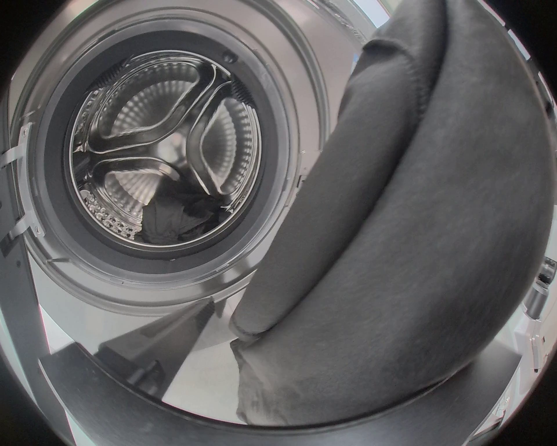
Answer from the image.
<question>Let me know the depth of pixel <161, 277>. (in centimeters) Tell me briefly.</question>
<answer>Pixel <161, 277> sits about 17.4 cm away.</answer>
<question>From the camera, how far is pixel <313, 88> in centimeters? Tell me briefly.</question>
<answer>Around 15.5 cm.</answer>
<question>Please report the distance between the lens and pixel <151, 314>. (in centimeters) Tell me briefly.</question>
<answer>I'd estimate 17.7 cm.</answer>
